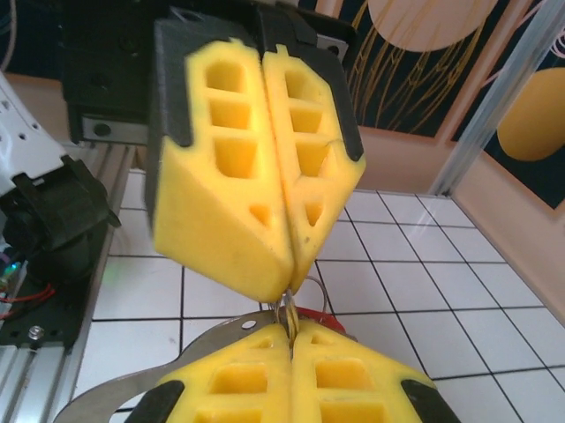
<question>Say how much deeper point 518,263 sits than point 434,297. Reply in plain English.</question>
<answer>The difference in camera distance, point 518,263 minus point 434,297, is 15.0cm.</answer>
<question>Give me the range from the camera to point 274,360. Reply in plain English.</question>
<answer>The camera is separated from point 274,360 by 7.1cm.</answer>
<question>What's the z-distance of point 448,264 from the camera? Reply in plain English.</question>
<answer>In camera coordinates, point 448,264 has a depth of 62.0cm.</answer>
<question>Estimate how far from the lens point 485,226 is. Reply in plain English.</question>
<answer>From the viewpoint of this photo, point 485,226 is 77.9cm away.</answer>
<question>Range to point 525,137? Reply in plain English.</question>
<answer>The scene depth at point 525,137 is 69.4cm.</answer>
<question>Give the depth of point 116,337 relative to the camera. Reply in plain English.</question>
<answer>Point 116,337 lies at roughly 38.3cm from the camera.</answer>
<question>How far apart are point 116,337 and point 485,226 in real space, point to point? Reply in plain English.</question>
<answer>Between point 116,337 and point 485,226, the distance is 76.0cm.</answer>
